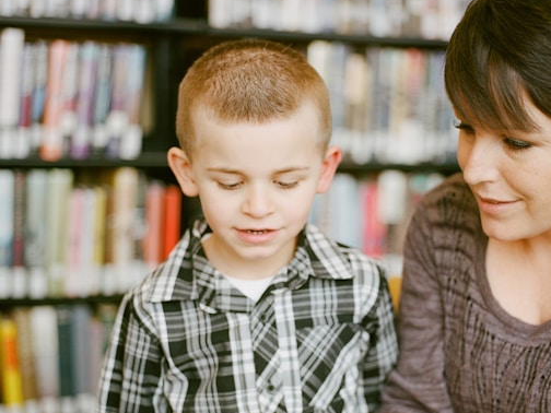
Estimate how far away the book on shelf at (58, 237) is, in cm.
202.0
